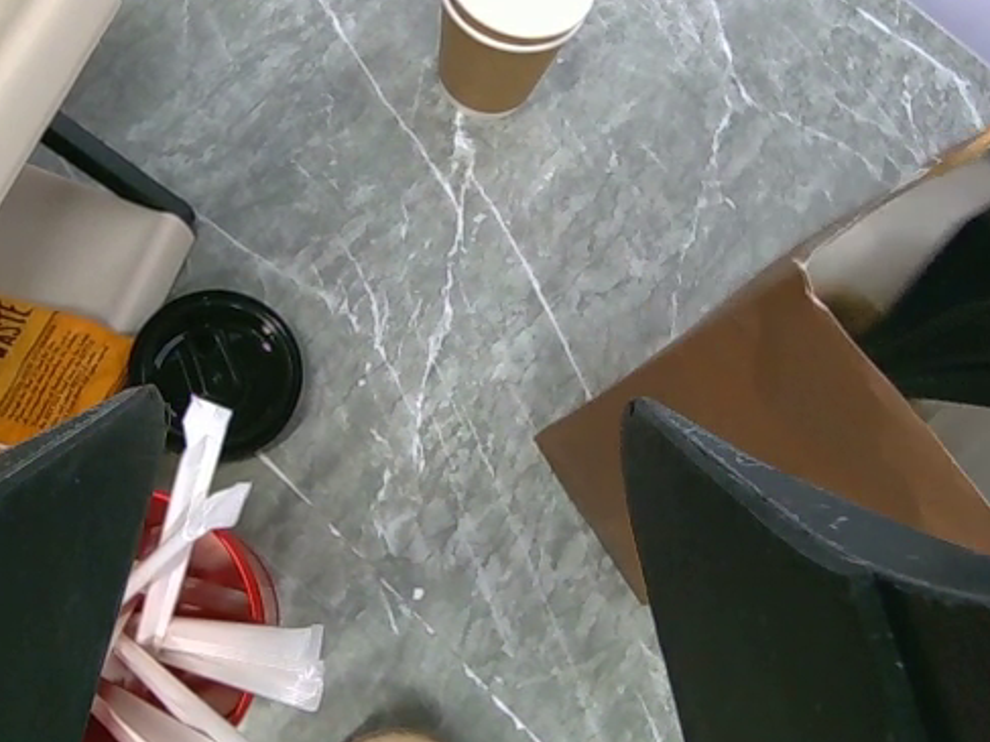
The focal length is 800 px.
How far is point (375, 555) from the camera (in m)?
0.436
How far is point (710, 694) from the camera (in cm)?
10.1
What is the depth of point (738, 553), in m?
0.092
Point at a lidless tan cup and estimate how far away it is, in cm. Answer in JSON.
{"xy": [515, 7], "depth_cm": 44.1}
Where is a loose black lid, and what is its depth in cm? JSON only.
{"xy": [216, 366], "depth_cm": 43.7}
